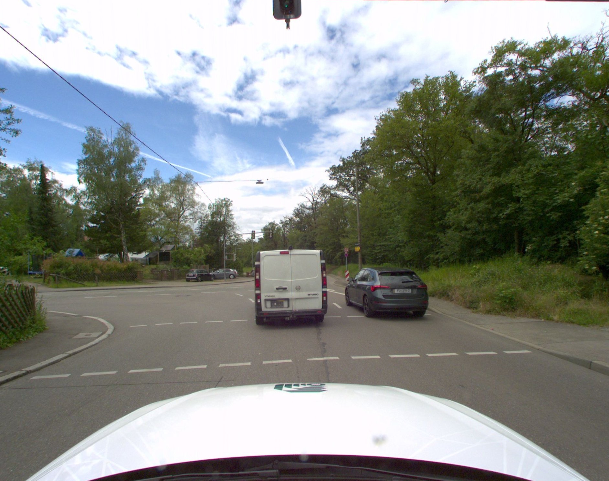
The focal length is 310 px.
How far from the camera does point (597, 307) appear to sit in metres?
8.25

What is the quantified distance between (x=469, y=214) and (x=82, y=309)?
16571 mm

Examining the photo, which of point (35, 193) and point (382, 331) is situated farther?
point (35, 193)

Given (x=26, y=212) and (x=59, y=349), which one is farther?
(x=26, y=212)

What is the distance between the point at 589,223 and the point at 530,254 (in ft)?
11.3

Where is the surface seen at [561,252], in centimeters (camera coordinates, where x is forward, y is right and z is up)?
(1172, 932, -46)

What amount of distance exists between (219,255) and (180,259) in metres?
16.1

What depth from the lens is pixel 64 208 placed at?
161 feet

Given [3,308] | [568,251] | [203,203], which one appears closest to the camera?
[3,308]

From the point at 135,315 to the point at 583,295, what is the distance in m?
14.3

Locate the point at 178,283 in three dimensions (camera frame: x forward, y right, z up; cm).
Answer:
(3003, -1239, -421)

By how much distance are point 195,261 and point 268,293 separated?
127 ft

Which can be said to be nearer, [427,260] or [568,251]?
[568,251]

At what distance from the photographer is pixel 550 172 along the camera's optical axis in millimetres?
11654

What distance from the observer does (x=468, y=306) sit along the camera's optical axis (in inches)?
397

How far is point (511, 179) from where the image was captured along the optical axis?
12535 millimetres

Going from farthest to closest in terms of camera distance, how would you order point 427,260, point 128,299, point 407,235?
point 427,260, point 407,235, point 128,299

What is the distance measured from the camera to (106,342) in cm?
662

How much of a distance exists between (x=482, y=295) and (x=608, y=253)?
11.6 feet

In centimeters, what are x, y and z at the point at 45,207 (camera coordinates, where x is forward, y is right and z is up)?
(4240, -3579, 434)

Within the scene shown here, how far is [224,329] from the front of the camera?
7.44 m

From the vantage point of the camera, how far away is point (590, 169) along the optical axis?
1003 centimetres

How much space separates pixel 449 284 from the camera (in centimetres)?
1180
